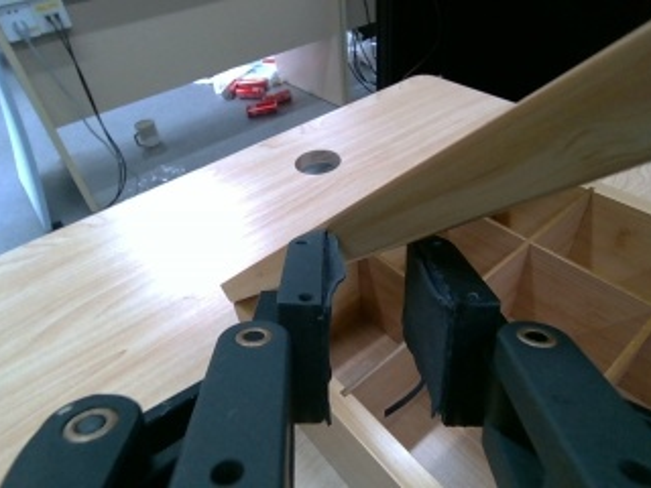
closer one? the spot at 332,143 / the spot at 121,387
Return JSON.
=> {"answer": "spot at 121,387"}
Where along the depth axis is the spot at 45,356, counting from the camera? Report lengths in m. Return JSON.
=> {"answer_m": 0.313}
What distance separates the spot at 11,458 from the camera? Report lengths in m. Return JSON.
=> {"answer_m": 0.260}
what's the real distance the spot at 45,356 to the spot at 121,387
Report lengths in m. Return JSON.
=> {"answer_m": 0.071}
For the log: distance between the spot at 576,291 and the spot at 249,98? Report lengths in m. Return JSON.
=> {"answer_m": 2.230}
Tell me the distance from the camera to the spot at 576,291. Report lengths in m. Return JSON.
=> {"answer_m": 0.237}
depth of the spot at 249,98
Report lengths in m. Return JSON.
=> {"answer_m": 2.262}
